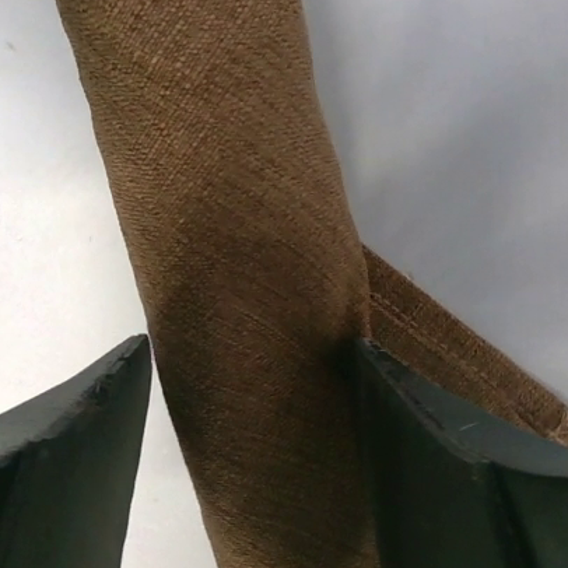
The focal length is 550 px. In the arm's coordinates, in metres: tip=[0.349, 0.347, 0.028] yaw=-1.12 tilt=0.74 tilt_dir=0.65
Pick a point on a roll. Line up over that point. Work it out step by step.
Roll: at (232, 225)
Where the gripper would land: (244, 348)
Gap right in the image ≈ 0.000 m
Gap up in the image ≈ 0.034 m
Image right, in the arm's axes = (cos(yaw), sin(yaw)) = (cos(-1.12), sin(-1.12)) = (0.436, -0.900)
Image up, in the arm's axes = (-sin(yaw), cos(yaw)) = (0.900, 0.436)
Move = gap right * image right + gap up * image up = 0.000 * (0.436, -0.900) + 0.034 * (0.900, 0.436) = (0.031, 0.015) m
Goal = tip + move = (0.349, 0.347) + (0.031, 0.015) = (0.380, 0.362) m
Distance to move = sqrt(0.031^2 + 0.015^2) = 0.034 m
Already lined up (within 0.02 m)? 0.034 >= 0.02, so no
